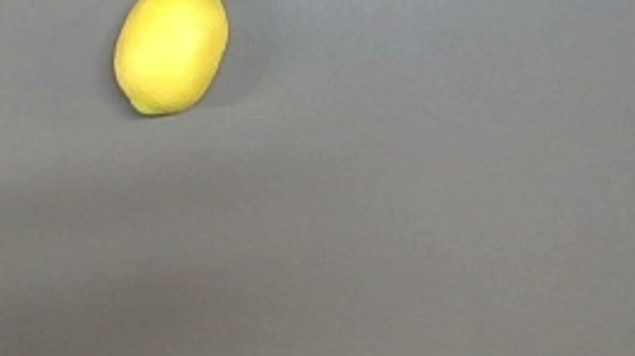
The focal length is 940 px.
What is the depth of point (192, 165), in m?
0.602
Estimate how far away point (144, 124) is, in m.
0.602
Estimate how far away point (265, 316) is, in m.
0.605
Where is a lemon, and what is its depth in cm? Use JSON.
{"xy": [173, 37], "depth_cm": 54.0}
